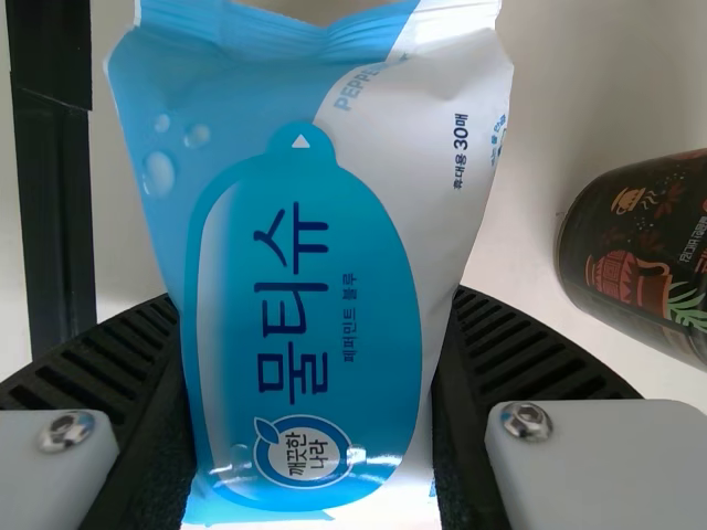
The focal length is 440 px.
proximity winner the spot at 529,515 vs the spot at 165,87:
spot at 529,515
depth reading for the dark can at 641,260 (m):
0.122
depth at the wet wipes pack at 304,255 (m):
0.077
distant one of the spot at 672,95, the spot at 92,91:
spot at 672,95
the spot at 410,105 compared to the spot at 56,42, nearer:
spot at 410,105
